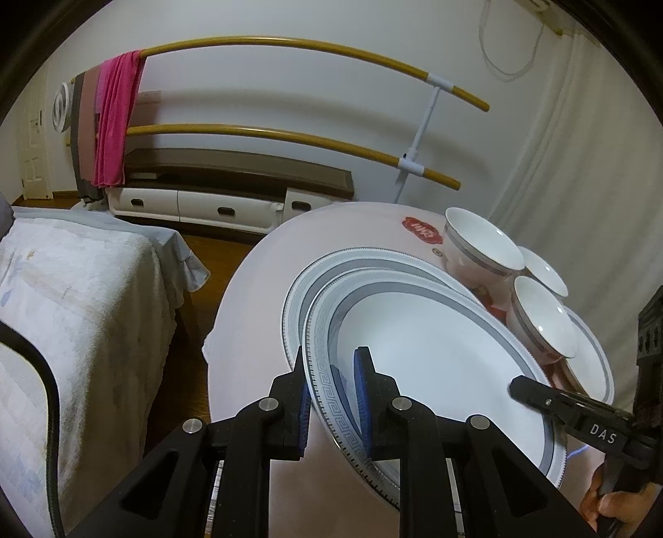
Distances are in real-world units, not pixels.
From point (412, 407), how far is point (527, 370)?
0.157 m

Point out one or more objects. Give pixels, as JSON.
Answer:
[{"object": "resting plate", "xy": [331, 265]}]

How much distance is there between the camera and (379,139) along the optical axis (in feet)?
3.816

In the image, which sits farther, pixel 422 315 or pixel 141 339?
pixel 141 339

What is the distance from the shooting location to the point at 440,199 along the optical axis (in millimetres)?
1384

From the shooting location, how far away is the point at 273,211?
3.611 ft

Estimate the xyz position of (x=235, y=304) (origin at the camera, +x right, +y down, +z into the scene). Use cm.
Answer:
(-8.6, 1.9, 20.9)

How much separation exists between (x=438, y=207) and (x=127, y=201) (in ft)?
6.007

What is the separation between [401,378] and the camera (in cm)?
15.2

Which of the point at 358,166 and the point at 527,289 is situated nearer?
the point at 527,289

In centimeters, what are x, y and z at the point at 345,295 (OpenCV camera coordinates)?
(0.7, 0.8, 15.6)

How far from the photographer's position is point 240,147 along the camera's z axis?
47.55 inches

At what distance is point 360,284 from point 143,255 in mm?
603

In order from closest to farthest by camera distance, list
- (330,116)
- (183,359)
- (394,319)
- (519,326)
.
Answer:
1. (394,319)
2. (519,326)
3. (183,359)
4. (330,116)

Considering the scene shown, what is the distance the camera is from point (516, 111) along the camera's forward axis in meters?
0.909

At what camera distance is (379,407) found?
75 millimetres

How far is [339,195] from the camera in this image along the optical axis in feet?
3.748

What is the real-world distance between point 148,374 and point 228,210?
825 mm
